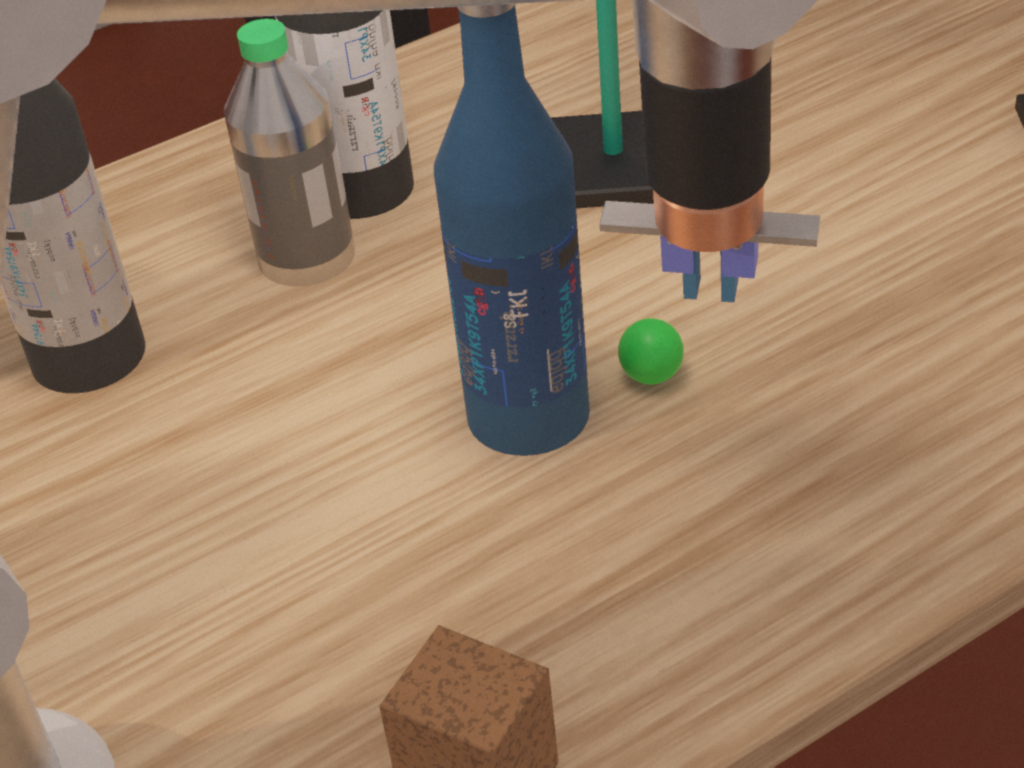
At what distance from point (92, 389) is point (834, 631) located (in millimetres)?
497

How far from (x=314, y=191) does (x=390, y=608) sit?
1.019 feet

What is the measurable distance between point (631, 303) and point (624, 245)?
0.063 m

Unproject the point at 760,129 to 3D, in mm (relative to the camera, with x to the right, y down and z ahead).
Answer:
(121, -124, 826)

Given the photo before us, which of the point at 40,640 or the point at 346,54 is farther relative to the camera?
the point at 346,54

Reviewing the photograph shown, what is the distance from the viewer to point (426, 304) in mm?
1127

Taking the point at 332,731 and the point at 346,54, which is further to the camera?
the point at 346,54

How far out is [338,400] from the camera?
1.064 meters

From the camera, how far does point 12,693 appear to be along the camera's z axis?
0.758 meters

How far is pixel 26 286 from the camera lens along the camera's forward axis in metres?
1.031

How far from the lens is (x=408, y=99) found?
1.316 m

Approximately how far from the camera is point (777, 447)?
100.2cm

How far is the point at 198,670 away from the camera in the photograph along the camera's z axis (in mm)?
912

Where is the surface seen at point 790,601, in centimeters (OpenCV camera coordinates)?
(15.1, 11.8, 91.4)

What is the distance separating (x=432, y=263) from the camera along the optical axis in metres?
1.160

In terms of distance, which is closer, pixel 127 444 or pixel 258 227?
pixel 127 444

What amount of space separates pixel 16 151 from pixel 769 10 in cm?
45.3
